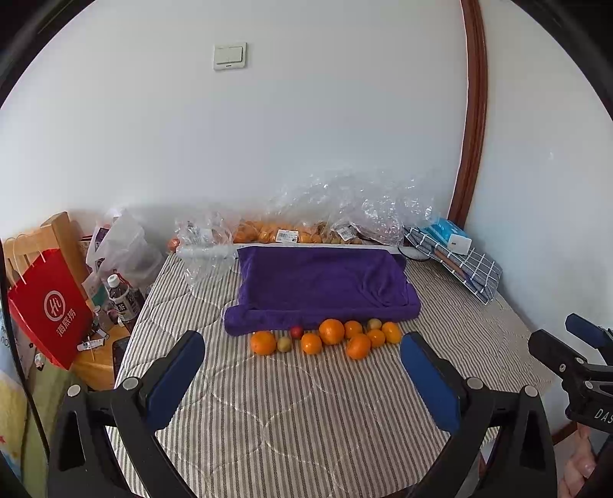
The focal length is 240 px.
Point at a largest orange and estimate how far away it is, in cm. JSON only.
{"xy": [330, 329], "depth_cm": 35.8}
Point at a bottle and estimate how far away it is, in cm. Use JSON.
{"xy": [120, 293], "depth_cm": 41.6}
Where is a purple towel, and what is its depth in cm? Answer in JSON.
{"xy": [290, 286], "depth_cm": 48.0}
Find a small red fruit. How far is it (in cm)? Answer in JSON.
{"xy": [297, 331], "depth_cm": 37.1}
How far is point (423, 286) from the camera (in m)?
0.51
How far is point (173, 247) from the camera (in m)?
0.55
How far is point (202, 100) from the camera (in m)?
0.47
